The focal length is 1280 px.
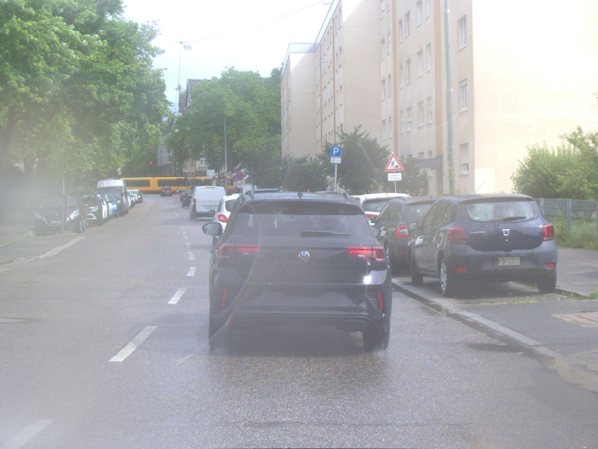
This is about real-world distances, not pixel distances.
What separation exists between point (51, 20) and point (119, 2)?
25.6 meters

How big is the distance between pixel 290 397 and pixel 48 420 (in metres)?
1.90

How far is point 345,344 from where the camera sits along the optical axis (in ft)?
37.9

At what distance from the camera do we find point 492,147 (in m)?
53.7

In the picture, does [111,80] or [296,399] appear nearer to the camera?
[296,399]

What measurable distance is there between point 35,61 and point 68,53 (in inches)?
59.2

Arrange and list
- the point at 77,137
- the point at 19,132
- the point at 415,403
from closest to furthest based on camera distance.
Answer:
the point at 415,403 < the point at 19,132 < the point at 77,137

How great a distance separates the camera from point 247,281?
11495 mm

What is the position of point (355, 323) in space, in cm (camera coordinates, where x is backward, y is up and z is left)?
(-1149, -88, -50)

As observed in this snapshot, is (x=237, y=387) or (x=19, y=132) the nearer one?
(x=237, y=387)

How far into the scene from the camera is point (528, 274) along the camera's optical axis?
18.7 meters

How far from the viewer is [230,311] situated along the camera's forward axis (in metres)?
11.6

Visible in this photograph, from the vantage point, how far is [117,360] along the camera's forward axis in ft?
38.9

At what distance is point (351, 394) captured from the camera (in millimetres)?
9775

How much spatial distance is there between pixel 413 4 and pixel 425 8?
483cm

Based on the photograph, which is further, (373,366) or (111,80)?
(111,80)

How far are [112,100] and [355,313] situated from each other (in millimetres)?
47816

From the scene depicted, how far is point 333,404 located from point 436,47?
59197 millimetres

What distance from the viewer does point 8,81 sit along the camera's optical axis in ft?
115

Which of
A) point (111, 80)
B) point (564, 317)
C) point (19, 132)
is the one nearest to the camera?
point (564, 317)

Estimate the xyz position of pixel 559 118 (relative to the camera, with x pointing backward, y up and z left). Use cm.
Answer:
(-5368, 441, -1096)

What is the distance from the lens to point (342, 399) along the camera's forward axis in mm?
9612

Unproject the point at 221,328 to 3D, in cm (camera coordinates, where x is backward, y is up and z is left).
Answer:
(-1158, -94, 70)
